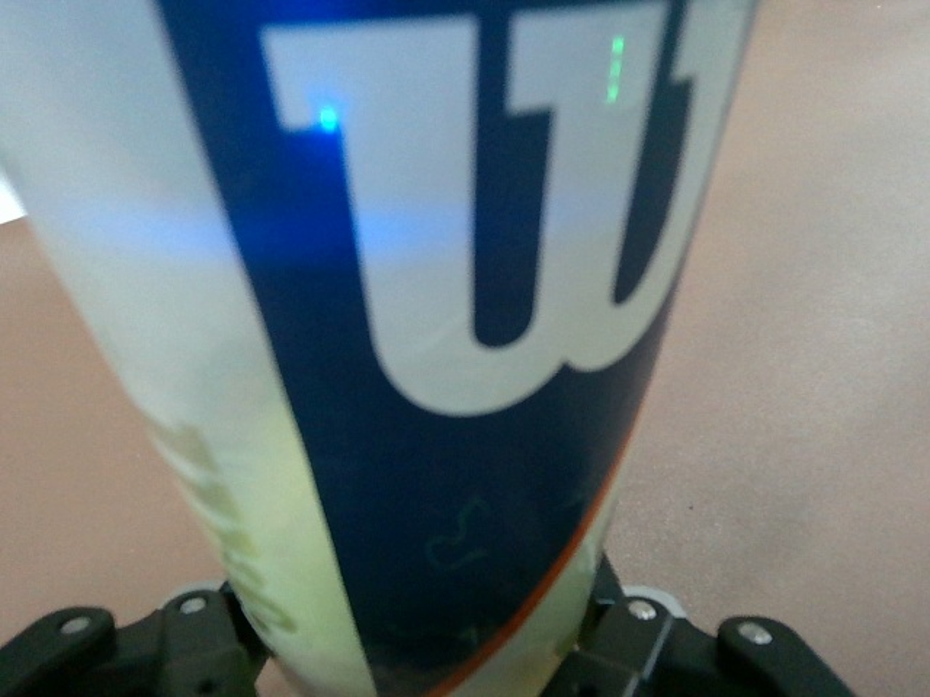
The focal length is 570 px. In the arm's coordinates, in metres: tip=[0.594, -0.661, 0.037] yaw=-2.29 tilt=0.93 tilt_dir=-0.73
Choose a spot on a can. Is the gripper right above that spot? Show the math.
Can: pixel (467, 289)
Spot straight below the gripper: (440, 628)
Gap right in the picture ~ 0.011 m
Gap up in the picture ~ -0.030 m, ignoring height (the point only appears above the landing spot because of the viewpoint)
Picture right, in the arm's axes = (cos(yaw), sin(yaw)) = (cos(-2.29), sin(-2.29)) = (-0.659, -0.752)
Picture up, in the arm's axes = (-sin(yaw), cos(yaw)) = (0.752, -0.659)
Move = gap right * picture right + gap up * picture up = 0.011 * (-0.659, -0.752) + (-0.030) * (0.752, -0.659) = (-0.030, 0.011) m
New position = tip + move = (0.594, -0.661) + (-0.030, 0.011) = (0.564, -0.650) m
Distance to move = sqrt((-0.030)**2 + 0.011**2) = 0.032 m
Lined up (within 0.02 m)? 0.032 >= 0.02, so no
